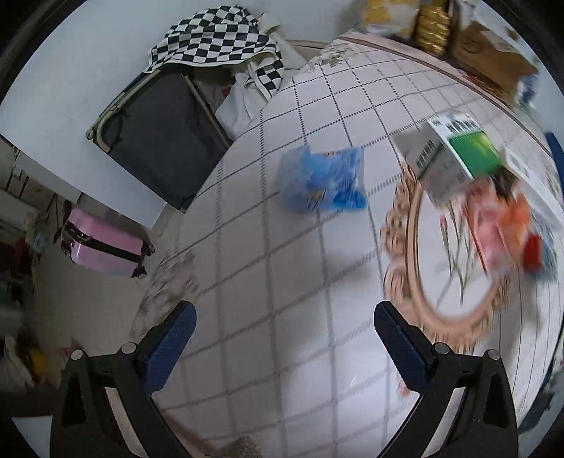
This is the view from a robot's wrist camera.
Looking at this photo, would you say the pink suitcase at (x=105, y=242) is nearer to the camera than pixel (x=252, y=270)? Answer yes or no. No.
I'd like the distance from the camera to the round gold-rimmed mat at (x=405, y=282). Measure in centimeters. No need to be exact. 20 centimeters.
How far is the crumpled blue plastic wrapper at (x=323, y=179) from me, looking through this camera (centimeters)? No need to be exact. 25 centimeters.
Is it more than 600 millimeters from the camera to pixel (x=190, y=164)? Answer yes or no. Yes.
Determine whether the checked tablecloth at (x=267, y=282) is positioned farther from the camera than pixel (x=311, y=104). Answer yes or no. No.
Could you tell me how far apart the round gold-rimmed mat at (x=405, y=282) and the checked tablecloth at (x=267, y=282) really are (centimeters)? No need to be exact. 15 centimeters.
